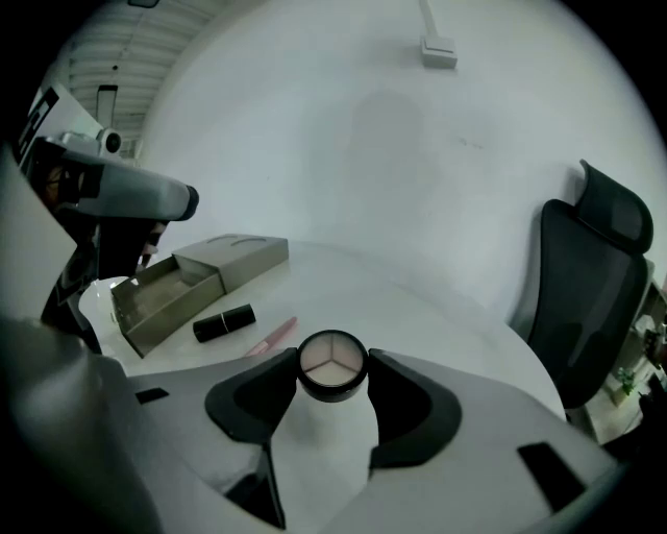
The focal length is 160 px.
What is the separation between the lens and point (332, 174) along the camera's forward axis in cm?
40.4

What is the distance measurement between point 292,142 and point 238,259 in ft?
1.349

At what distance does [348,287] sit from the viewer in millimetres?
279

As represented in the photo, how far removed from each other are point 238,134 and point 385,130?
571 millimetres

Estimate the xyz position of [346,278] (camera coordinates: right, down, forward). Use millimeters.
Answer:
(22, 21, 305)

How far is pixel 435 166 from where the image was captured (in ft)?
0.996

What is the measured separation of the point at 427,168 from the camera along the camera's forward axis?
312mm

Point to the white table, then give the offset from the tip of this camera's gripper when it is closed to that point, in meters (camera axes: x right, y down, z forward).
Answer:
[438, 313], offset (0.169, 0.018, 0.109)

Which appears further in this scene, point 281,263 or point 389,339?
point 281,263

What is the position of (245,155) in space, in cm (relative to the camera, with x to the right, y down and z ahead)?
(-34.7, -43.6, 48.2)

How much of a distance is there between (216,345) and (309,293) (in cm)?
15.2

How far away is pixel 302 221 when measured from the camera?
1.621 feet

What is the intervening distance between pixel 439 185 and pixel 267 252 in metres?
0.431

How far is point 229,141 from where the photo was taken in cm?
48.2

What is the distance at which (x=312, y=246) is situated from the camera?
486mm

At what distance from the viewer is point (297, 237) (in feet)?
1.716

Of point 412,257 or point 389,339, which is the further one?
point 412,257
